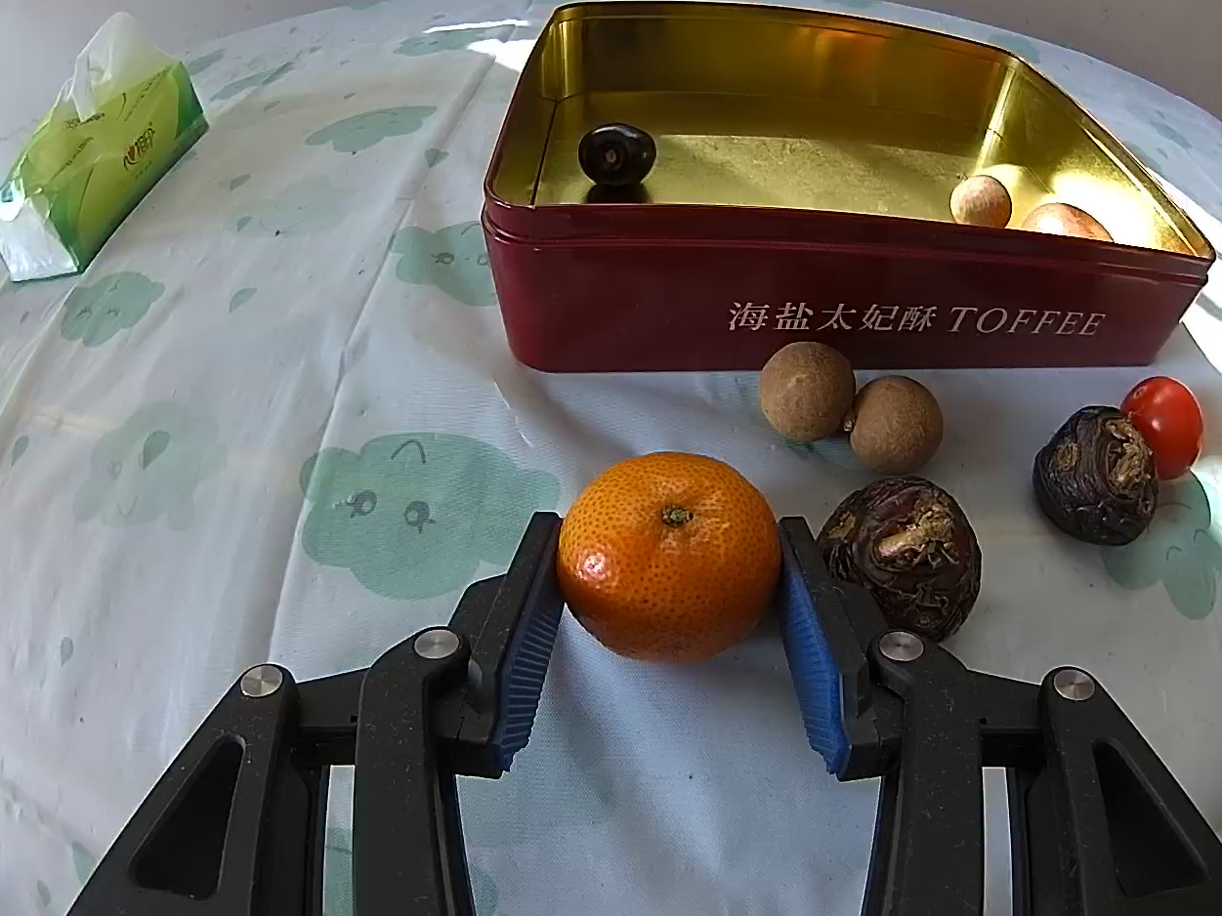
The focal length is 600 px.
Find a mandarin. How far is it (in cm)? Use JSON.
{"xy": [671, 557], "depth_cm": 9.5}
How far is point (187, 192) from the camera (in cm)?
22.3
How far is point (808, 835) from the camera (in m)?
0.088
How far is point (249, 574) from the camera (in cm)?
11.4
